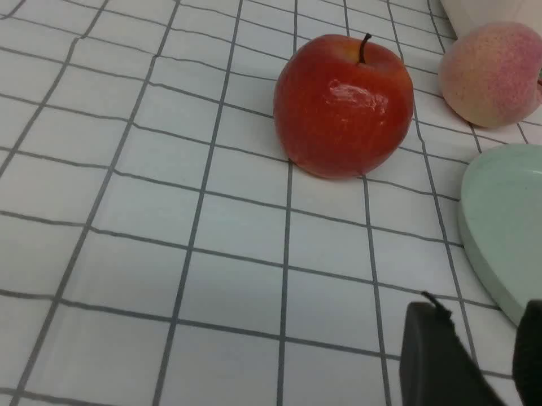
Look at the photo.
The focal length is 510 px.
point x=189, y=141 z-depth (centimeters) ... 29.2
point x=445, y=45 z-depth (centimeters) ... 48.2
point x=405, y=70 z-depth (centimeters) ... 27.8
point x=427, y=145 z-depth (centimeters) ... 35.6
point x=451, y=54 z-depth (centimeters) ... 37.5
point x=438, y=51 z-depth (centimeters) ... 46.9
